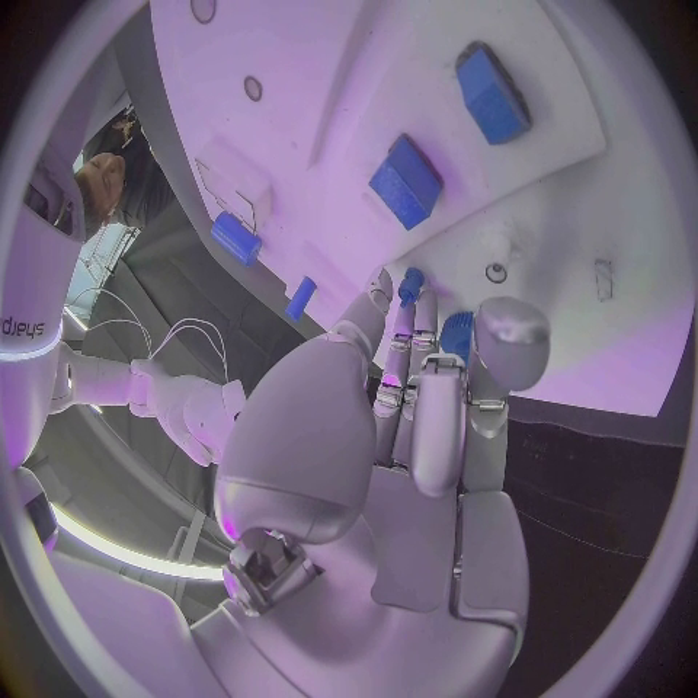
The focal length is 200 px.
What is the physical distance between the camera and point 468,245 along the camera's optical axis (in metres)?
0.076

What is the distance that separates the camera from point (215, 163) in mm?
104

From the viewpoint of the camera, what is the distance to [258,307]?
3.682 feet

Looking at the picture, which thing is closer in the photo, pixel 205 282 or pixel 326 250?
pixel 326 250

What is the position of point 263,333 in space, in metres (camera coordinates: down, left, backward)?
(-0.086, 0.544, -1.144)

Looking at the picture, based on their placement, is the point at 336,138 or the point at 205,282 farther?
the point at 205,282

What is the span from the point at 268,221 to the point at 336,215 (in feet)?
0.338

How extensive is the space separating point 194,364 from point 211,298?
32.4cm

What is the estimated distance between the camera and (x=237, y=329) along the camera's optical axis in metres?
1.054

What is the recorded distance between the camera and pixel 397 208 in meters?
0.062

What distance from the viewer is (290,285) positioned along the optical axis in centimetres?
27.3

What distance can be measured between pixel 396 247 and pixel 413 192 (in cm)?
5.2

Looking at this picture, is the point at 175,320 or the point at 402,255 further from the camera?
the point at 175,320

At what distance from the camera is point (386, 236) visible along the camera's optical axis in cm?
10.3

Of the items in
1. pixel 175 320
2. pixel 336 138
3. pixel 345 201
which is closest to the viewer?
pixel 336 138

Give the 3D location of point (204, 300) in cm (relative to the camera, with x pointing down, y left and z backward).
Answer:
(-23.9, 86.5, -95.0)

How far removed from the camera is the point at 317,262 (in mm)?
179

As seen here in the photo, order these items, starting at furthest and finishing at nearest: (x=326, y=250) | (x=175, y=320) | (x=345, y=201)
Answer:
(x=175, y=320)
(x=326, y=250)
(x=345, y=201)

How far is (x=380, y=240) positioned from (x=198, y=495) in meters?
1.494

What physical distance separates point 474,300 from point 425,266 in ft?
0.105

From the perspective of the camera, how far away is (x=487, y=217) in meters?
0.061

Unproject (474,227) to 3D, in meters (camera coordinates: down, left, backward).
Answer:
(-0.042, -0.052, -0.068)

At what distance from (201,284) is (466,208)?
131.6 cm
